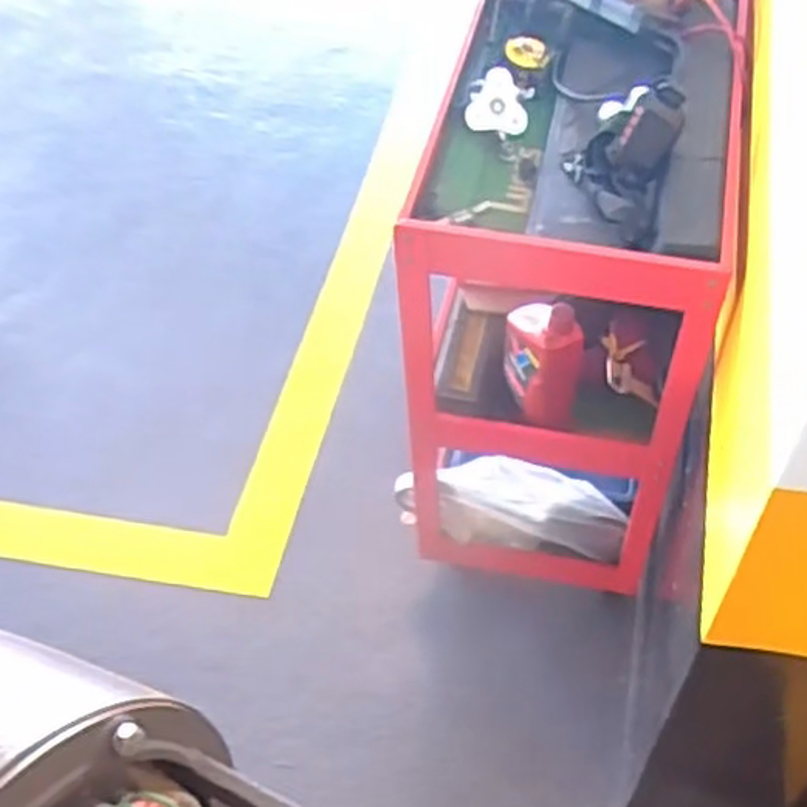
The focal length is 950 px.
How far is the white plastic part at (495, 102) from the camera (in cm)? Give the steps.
Opposite edges: (500, 65), (500, 138)
True size ≈ 8.7 cm
Size in pixels = 138 - 65 = 73 px
Depth = focal length * true size / size in pixels = 950 * 8.7 / 73 = 113.2 cm
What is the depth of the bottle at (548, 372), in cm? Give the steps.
Opposite edges: (546, 302), (540, 426)
True size ≈ 15.4 cm
Size in pixels = sqrt((546 - 540)^2 + (426 - 302)^2) = 124 px
Depth = focal length * true size / size in pixels = 950 * 15.4 / 124 = 118.0 cm
